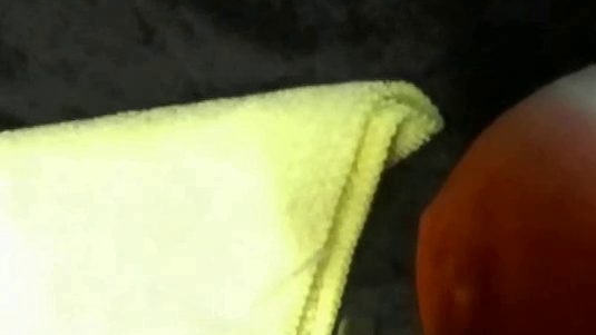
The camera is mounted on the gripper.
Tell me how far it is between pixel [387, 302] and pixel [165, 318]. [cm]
Around 5.4 cm, point to point.
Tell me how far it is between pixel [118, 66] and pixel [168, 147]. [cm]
Around 3.0 cm, point to point.
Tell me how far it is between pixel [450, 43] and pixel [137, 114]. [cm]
Around 7.1 cm, point to point.
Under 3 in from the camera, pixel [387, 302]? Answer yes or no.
No
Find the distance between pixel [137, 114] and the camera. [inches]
That's 7.6 in.
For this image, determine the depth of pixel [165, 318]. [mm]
Somewhere near 198 mm.
